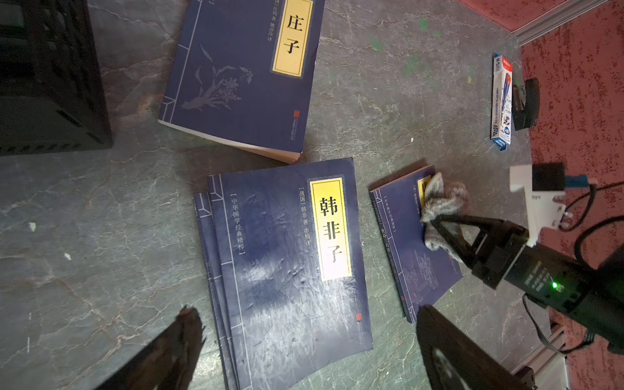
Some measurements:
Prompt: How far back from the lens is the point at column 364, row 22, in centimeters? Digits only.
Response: 32.5

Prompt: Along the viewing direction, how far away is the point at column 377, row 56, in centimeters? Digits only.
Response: 33.1

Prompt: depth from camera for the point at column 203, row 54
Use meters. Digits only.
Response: 0.212

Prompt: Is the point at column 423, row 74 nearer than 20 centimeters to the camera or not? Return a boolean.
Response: false

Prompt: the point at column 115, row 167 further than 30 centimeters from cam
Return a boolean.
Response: false

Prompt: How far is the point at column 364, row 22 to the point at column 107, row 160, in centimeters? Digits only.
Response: 35.6

